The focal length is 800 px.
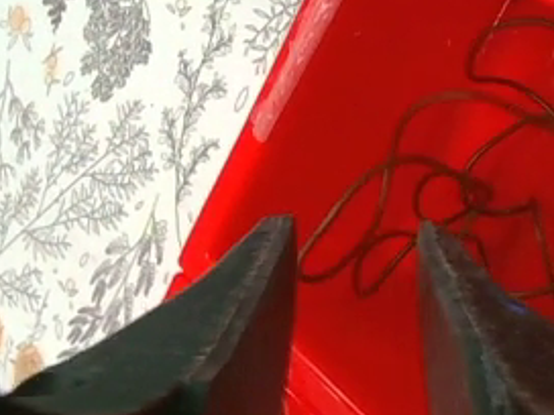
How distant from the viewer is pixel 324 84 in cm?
20.3

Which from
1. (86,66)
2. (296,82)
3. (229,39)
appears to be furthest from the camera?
(86,66)

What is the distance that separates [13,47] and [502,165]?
0.295 metres

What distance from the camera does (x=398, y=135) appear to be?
23.0 cm

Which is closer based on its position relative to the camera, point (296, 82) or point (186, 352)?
point (186, 352)

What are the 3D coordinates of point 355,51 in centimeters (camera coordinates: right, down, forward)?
(2.0, -4.0, 20.2)

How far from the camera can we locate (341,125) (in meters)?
0.216

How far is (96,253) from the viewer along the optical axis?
0.386m

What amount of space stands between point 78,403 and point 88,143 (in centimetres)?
33.2

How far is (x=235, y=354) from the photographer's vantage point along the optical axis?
0.289 ft

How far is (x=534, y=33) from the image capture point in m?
0.234

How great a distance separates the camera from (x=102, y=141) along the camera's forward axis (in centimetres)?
38.3

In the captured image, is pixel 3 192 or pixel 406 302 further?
pixel 3 192

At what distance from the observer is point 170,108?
1.155ft

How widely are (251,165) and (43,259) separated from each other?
234 millimetres

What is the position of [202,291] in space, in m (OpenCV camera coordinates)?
(-0.009, 0.011, 0.106)

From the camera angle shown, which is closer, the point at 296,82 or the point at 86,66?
the point at 296,82

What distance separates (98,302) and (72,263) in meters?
0.027

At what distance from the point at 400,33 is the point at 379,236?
6.7cm

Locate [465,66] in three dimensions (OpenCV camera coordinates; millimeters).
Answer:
(56, -42, 229)

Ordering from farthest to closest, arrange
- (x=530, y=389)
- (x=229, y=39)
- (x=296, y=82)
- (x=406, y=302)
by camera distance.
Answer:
(x=229, y=39)
(x=406, y=302)
(x=296, y=82)
(x=530, y=389)

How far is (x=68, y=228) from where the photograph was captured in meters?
0.401

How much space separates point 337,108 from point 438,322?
0.361ft
